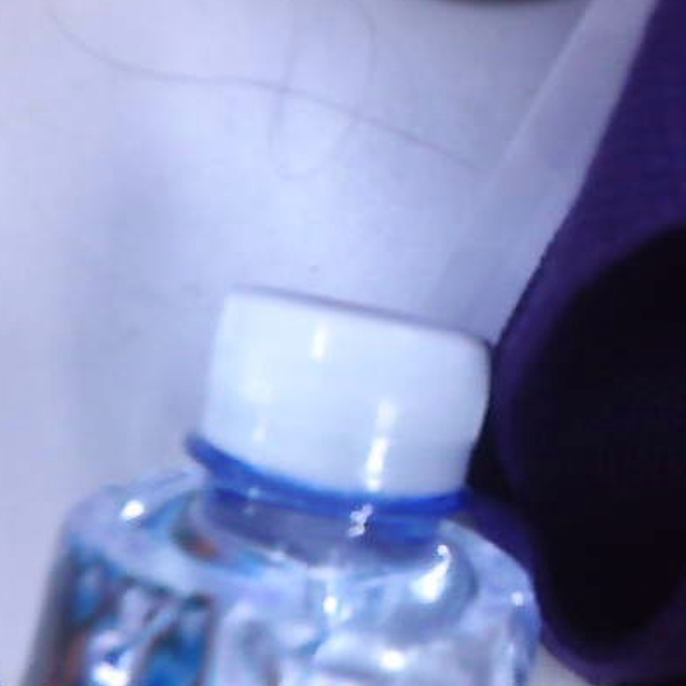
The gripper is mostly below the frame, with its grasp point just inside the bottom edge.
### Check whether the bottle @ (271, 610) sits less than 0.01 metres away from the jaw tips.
no

